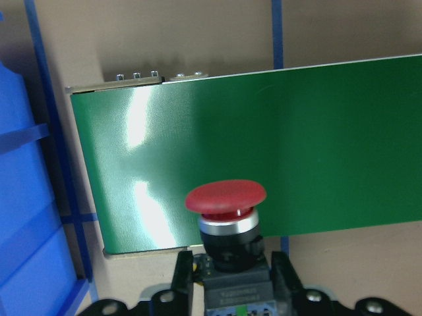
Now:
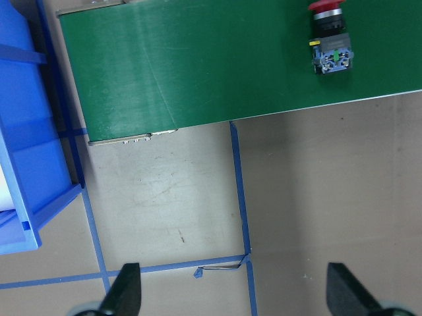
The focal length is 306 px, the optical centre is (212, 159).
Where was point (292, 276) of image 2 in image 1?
out of view
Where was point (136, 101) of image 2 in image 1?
[170, 205]
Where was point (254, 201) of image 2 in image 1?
hidden
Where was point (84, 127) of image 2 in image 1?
[95, 212]
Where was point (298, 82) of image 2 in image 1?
[387, 190]
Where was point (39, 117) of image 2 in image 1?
[39, 210]
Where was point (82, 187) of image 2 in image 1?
[90, 282]
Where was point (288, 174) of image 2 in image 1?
[345, 273]
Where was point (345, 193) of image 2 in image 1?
[411, 295]
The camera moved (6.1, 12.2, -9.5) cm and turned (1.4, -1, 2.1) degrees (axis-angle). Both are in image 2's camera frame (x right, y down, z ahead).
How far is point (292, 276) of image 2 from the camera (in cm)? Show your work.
Same point in image 1: out of view, so can't triangulate
Estimated depth ≈ 50.9 cm
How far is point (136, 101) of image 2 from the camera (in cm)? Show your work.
Same point in image 1: (170, 205)
Lens distortion: small
Without the rotation = (170, 205) rotated by (-1.4, 1, -2.1) degrees = (177, 214)
Disparity in y = 214 − 101 = 113 px
Pixels from centre = 214 − 159 = 55 px
Depth = (focal length × move down − pixels from centre × move ahead) ÷ disparity = (306 × 12.2 − 55 × (-9.5)) ÷ 113 = (3733.2 − (-522.5)) ÷ 113 = 4255.7 ÷ 113 = 37.7 cm
